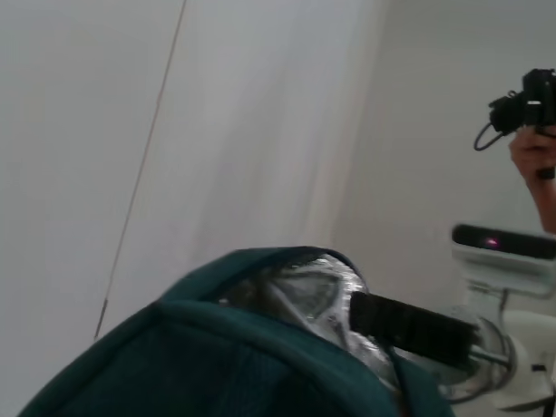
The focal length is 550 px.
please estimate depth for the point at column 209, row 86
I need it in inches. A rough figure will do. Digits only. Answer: 27
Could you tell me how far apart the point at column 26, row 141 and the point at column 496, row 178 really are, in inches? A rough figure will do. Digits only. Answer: 48
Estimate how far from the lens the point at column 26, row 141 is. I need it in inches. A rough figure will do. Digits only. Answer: 17
